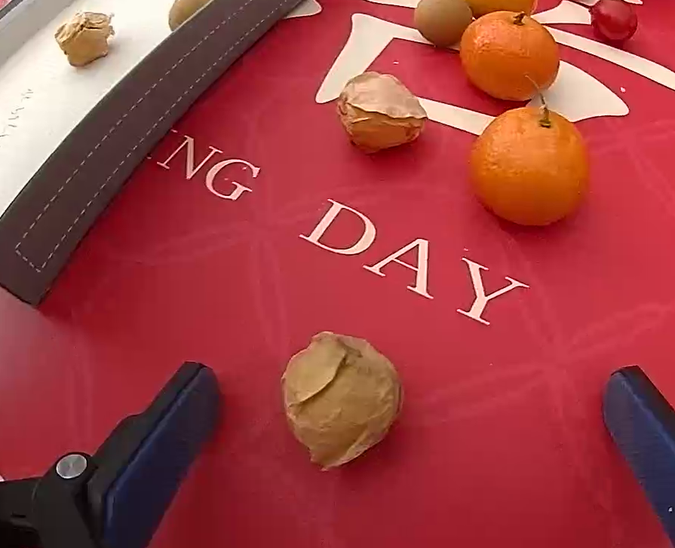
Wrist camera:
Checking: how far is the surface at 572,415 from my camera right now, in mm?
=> That's 105 mm.
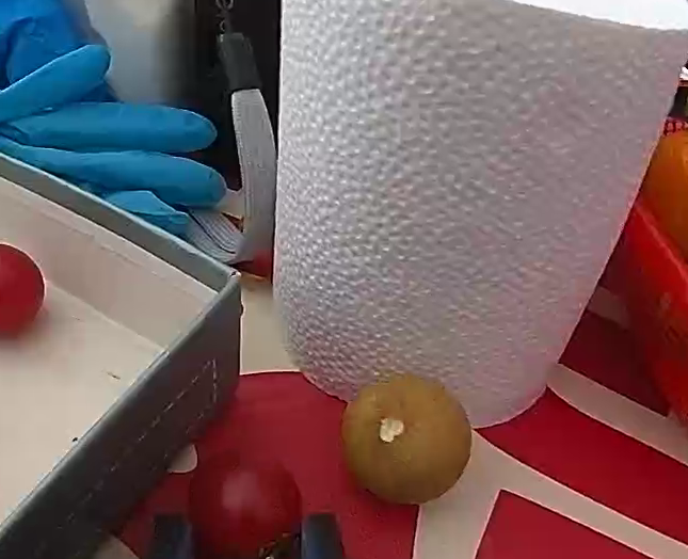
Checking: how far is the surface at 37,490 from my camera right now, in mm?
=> That's 87 mm.
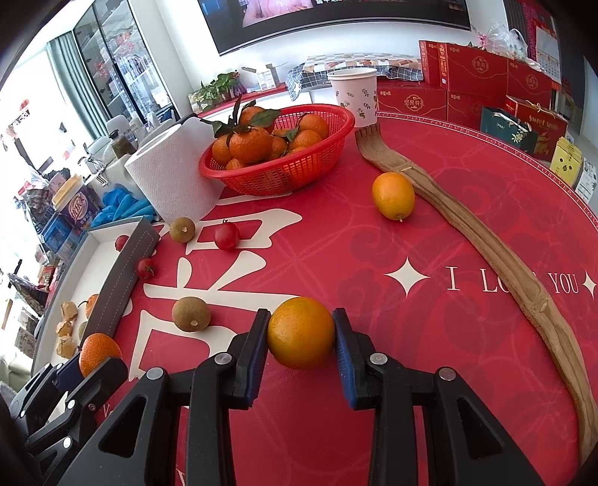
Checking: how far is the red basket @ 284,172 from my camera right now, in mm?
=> That's 183 mm.
